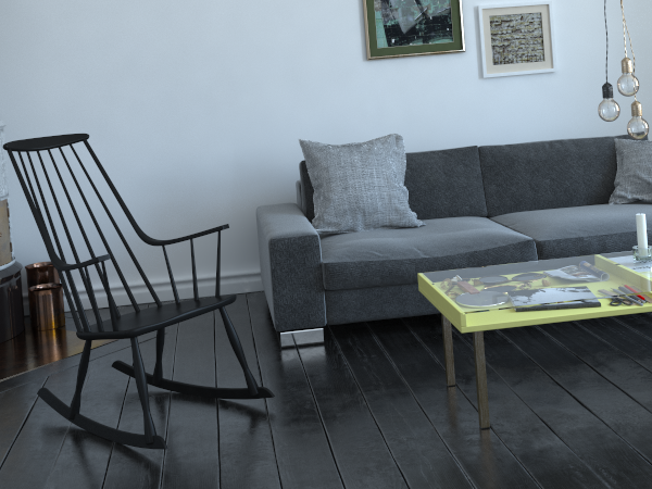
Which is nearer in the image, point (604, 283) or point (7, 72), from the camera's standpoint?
point (7, 72)

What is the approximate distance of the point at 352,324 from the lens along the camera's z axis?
14.9ft

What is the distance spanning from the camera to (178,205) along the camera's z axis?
5220mm

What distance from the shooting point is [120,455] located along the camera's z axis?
3.22 m

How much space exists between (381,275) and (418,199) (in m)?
0.84

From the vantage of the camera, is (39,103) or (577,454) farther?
(39,103)

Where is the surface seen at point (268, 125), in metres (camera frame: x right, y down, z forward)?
(-0.31, -0.65, 5.21)

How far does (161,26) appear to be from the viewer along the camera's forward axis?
5042mm

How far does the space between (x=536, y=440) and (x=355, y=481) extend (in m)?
0.59

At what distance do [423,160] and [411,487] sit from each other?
2.42 metres

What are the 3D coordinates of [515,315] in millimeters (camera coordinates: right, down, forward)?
(605, 221, 3131)

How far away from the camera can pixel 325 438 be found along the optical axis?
3227 millimetres

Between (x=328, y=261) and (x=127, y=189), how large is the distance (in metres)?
1.51

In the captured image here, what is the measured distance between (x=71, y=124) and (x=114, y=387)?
68.7 inches

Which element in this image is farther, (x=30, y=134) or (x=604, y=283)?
(x=604, y=283)

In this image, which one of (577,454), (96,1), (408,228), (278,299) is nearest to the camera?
(577,454)

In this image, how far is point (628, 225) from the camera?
14.3ft

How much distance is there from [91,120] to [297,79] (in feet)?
3.69

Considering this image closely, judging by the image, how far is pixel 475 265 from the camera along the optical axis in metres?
4.24

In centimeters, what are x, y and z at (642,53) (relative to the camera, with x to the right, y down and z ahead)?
(183, -109, 540)

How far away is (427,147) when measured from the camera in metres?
5.34

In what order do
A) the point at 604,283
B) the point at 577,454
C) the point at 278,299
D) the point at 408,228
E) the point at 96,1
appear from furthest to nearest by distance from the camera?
the point at 604,283 → the point at 96,1 → the point at 408,228 → the point at 278,299 → the point at 577,454

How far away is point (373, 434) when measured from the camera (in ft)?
10.6
